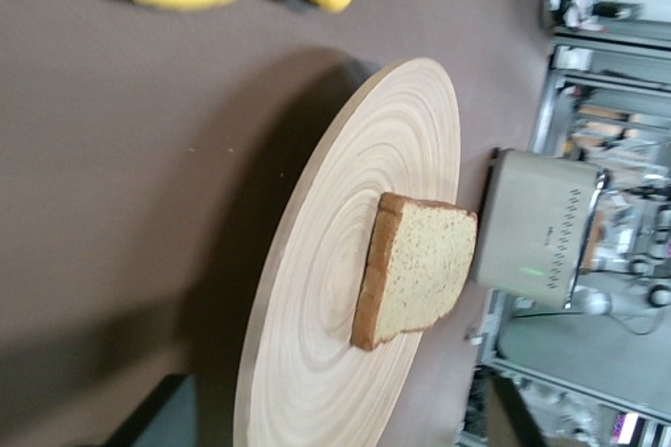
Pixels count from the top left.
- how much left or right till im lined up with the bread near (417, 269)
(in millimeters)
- right by 43 mm
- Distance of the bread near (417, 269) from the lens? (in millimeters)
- 398 mm
